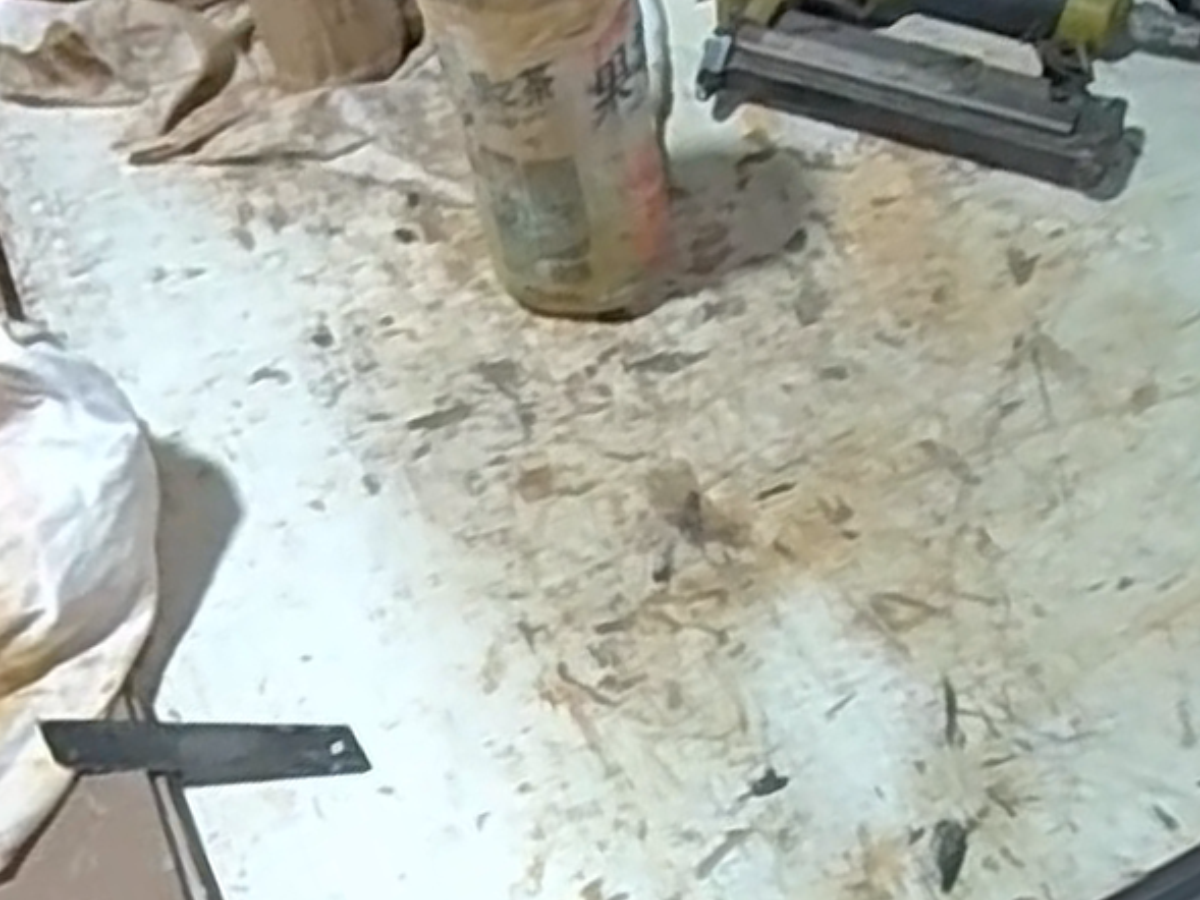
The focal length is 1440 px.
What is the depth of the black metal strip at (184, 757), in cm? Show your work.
Opposite edges: (49, 748), (367, 759)
True span ≈ 10.1 cm
Span in pixels = √((367 − 49)² + (759 − 748)²) = 318 px
Depth = focal length × true span ÷ span in pixels = 1440 × 10.1 ÷ 318 = 45.7 cm
